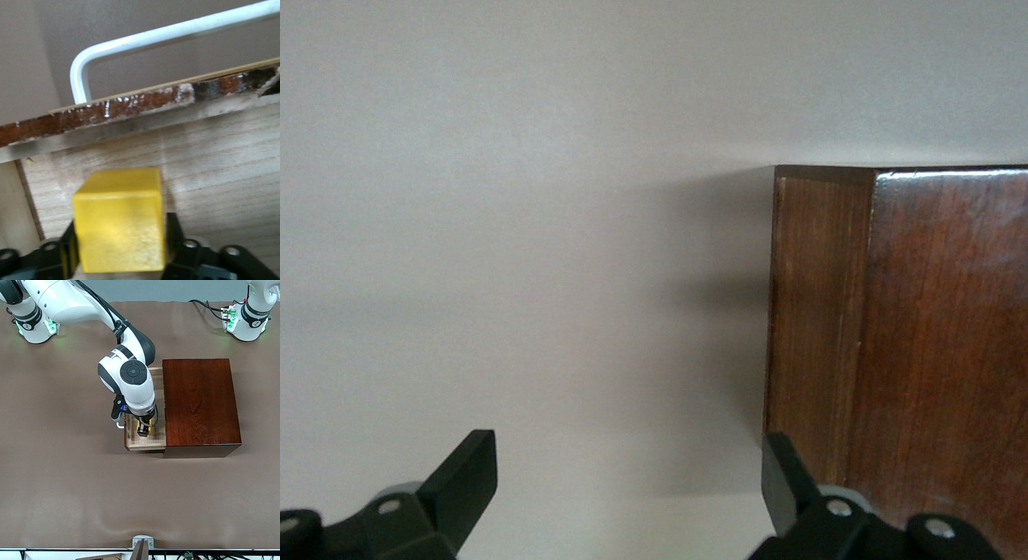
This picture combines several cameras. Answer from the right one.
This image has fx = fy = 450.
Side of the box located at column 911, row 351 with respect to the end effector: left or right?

right

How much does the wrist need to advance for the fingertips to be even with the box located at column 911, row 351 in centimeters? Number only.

14.0

